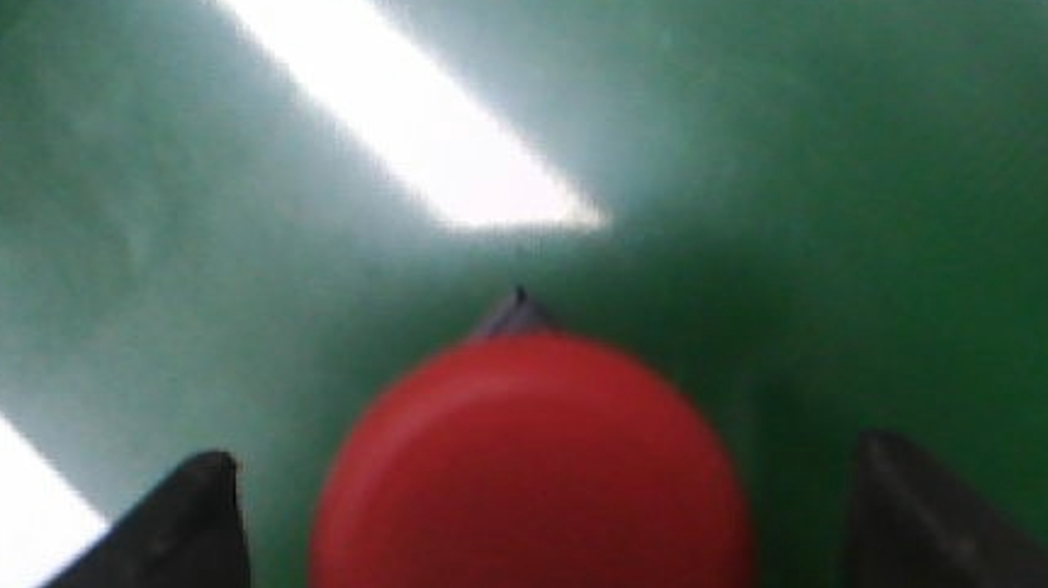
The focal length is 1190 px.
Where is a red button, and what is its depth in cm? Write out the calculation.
Location: (533, 547)
Opposite edges: (312, 574), (752, 574)
Size in the image = 752 - 312 = 440 px
Real size ≈ 4.1 cm
Distance from the camera = focal length · real size / size in the image = 1190 · 4.1 / 440 = 11.1 cm
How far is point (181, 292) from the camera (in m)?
0.177
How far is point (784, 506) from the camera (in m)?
0.173
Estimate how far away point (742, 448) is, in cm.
17.3
